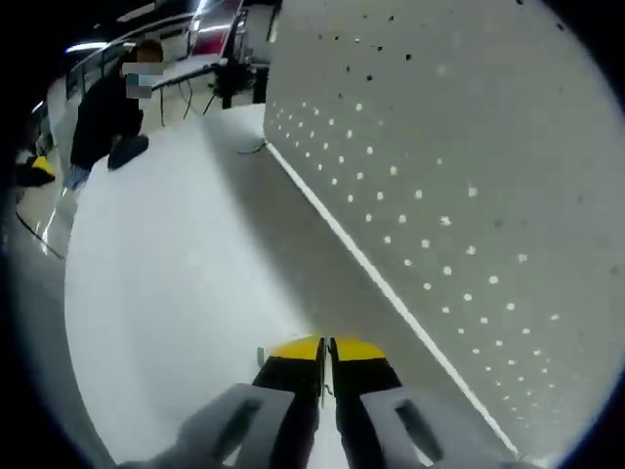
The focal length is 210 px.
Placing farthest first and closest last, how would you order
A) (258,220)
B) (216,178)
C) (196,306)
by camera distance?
1. (216,178)
2. (258,220)
3. (196,306)

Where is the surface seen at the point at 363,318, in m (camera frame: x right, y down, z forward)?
(0.035, 0.070, 0.175)

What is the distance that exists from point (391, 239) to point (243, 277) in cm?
13.3

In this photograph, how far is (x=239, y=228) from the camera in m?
0.204

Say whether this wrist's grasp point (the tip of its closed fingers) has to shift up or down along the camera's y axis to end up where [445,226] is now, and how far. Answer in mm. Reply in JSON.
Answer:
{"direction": "up", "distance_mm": 64}

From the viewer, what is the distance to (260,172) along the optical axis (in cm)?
26.1

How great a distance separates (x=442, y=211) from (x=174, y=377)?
23.7 cm

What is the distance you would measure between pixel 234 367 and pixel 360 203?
0.175 meters

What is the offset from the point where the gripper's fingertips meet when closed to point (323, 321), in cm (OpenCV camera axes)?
(-1.2, 1.4, 3.9)

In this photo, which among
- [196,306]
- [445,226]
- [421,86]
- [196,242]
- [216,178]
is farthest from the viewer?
[216,178]

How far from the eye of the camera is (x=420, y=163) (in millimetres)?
116

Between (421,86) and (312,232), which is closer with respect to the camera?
(421,86)

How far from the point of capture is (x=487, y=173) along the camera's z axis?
8.1 centimetres

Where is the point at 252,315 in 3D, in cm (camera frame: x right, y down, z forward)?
(-6.0, 6.3, 15.7)

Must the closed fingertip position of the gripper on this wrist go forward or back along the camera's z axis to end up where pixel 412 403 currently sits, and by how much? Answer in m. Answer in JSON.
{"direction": "back", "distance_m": 0.083}

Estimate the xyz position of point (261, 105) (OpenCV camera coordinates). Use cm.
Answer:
(-15.8, -33.6, 41.6)

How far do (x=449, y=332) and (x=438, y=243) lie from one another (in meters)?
0.082

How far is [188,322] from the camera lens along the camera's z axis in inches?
5.41

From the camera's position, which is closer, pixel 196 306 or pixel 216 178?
pixel 196 306

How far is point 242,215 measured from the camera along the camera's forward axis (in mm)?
214

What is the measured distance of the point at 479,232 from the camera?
0.320 feet

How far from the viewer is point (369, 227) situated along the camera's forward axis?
0.598 ft

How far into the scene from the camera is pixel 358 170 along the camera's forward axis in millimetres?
165

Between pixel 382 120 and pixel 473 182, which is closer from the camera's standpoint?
pixel 473 182

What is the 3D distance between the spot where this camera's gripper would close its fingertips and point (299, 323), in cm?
4.9

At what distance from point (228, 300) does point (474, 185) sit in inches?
7.83

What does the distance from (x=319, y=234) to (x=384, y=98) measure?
14.8 cm
